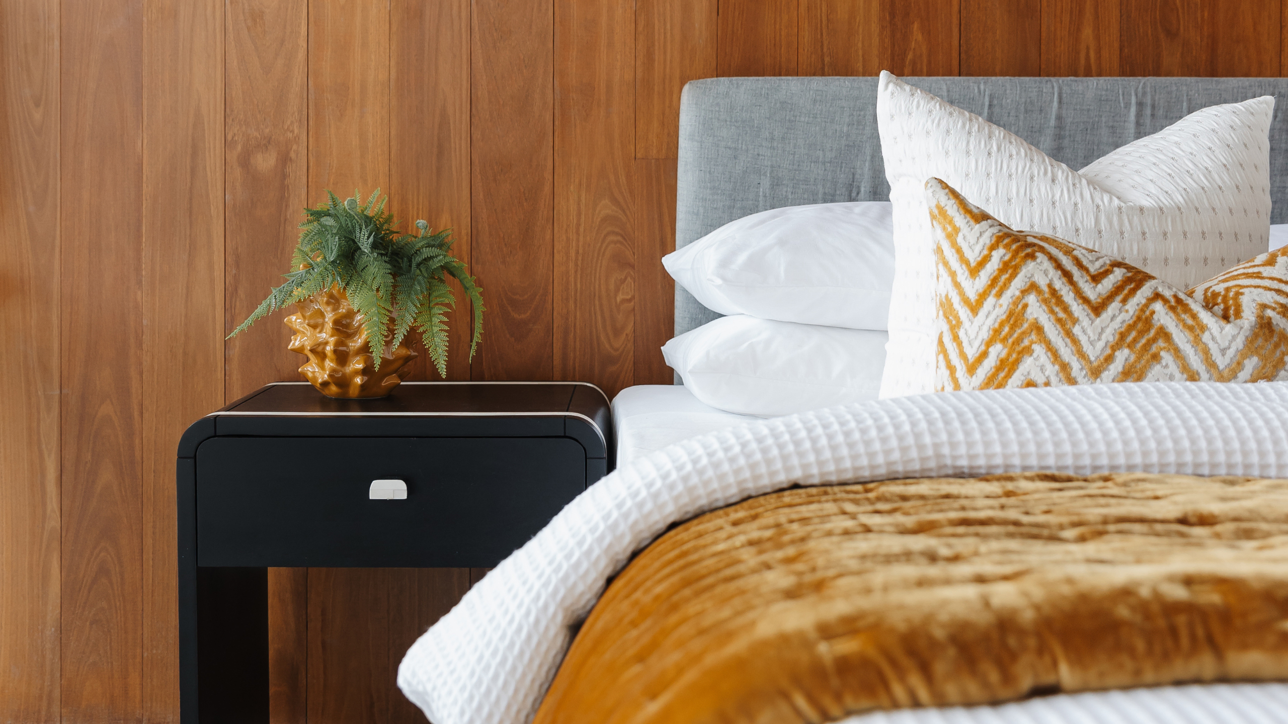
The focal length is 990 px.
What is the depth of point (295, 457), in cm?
120.2
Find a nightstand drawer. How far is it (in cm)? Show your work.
Location: (366, 530)
Edge pixels: (196, 507), (582, 487)
Span in the image = √((582 - 196)² + (507 - 487)²) = 387 px
Real span ≈ 47.0 cm
Distance = focal length × real span / span in the image = 990 × 47.0 / 387 = 120.2 cm
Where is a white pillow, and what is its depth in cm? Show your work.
Location: (1098, 207)
Edge pixels: (897, 219), (1268, 177)
Span in the image = √((1268 - 897)² + (219 - 177)²) = 373 px
Real span ≈ 41.5 cm
Distance = focal length × real span / span in the image = 990 × 41.5 / 373 = 110.1 cm
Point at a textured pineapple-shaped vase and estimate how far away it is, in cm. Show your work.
Location: (343, 349)
Edge pixels: (295, 307), (390, 389)
Span in the image = √((390 - 295)² + (389 - 307)²) = 125 px
Real span ≈ 16.9 cm
Distance = focal length × real span / span in the image = 990 × 16.9 / 125 = 133.8 cm
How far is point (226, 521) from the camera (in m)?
1.206
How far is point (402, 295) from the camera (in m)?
1.310
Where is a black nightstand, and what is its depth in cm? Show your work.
Location: (358, 503)
Edge pixels: (180, 583), (601, 394)
Span in the image = √((601 - 180)² + (583 - 394)²) = 461 px
Real span ≈ 56.2 cm
Distance = focal length × real span / span in the image = 990 × 56.2 / 461 = 120.7 cm
